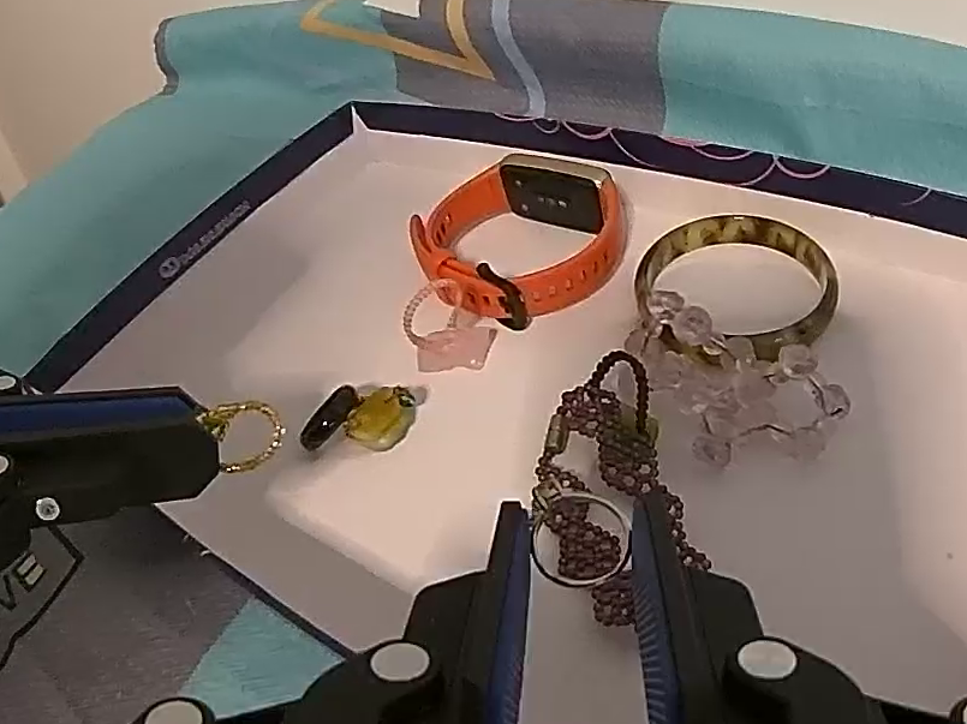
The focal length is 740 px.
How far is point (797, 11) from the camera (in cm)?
27.6
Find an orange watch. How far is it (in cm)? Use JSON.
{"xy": [555, 191], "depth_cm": 24.8}
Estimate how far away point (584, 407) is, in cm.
18.9
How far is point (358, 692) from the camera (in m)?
0.07
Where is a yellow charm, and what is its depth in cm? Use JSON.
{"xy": [381, 419], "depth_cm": 19.6}
